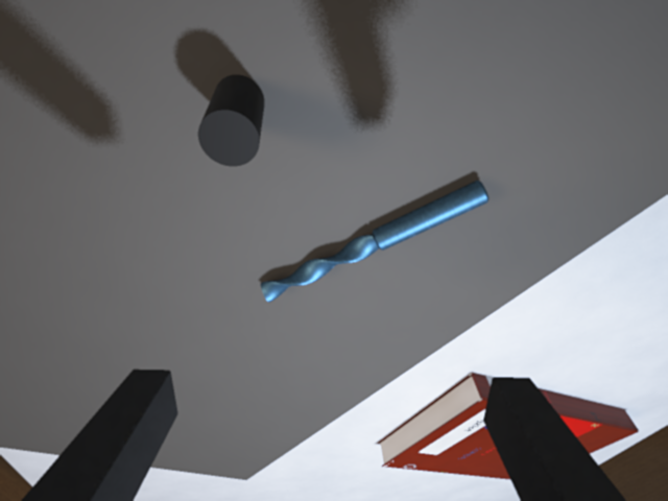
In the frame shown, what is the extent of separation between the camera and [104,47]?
0.12 metres

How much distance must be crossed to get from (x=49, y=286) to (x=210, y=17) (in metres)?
0.15

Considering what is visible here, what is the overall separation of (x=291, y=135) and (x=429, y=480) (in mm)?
459

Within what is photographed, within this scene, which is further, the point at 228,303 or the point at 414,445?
the point at 414,445

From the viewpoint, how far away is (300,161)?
151mm

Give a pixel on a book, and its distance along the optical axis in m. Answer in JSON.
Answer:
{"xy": [467, 438], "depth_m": 0.312}

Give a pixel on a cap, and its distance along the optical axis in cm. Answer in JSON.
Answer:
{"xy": [233, 121], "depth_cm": 10.6}

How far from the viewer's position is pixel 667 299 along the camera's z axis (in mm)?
239

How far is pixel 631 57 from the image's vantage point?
0.443 feet

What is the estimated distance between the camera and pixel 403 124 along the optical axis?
14.4 centimetres

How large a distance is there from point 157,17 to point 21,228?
0.11 metres

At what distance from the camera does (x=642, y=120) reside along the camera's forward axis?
15.2 cm

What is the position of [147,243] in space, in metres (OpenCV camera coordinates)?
(-0.086, -0.003, 0.171)

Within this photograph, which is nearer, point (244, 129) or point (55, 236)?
point (244, 129)

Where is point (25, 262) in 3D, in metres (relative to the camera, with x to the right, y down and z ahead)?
(-0.143, 0.006, 0.172)

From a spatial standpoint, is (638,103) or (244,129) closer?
(244,129)

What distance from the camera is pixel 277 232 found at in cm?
17.4

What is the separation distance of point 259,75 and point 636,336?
30.4 cm

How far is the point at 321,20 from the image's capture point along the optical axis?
0.12 metres
